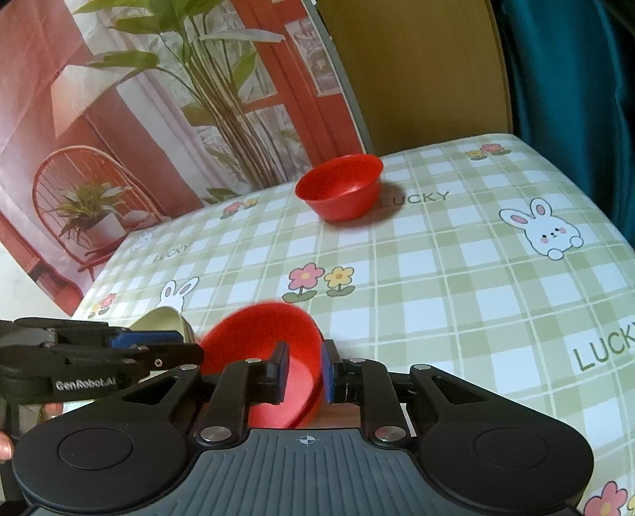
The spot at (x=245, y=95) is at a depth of 45.5 cm.
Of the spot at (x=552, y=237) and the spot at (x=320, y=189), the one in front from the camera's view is the spot at (x=552, y=237).
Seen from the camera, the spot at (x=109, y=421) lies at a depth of 5.2 cm.
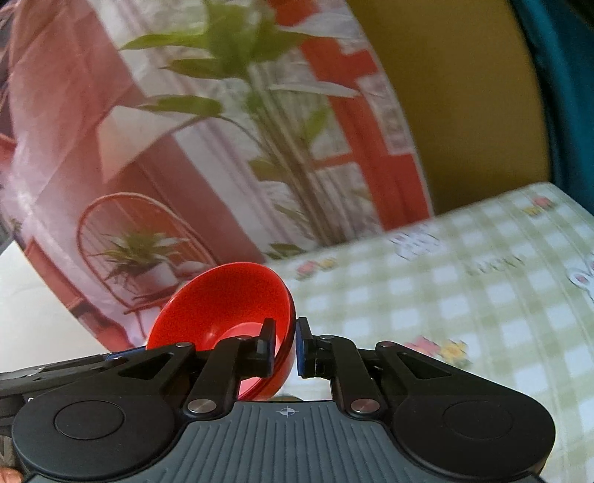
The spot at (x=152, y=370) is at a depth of 7.3 cm.
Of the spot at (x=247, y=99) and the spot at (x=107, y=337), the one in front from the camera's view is the spot at (x=247, y=99).
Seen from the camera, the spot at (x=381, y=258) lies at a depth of 44.3 cm.
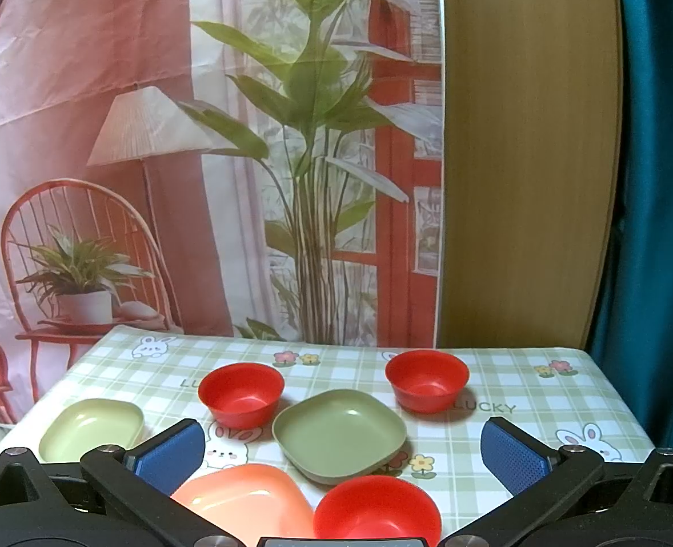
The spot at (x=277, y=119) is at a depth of 64.4 cm.
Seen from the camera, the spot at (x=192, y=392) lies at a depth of 61.2 cm.
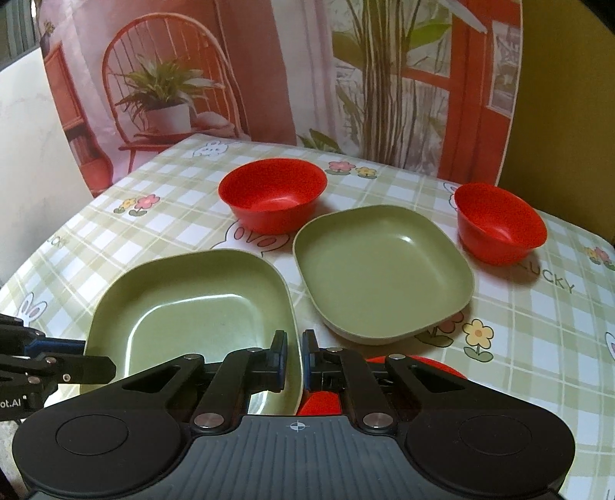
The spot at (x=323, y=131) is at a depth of 50.1 cm.
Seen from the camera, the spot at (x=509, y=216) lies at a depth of 27.5 cm.
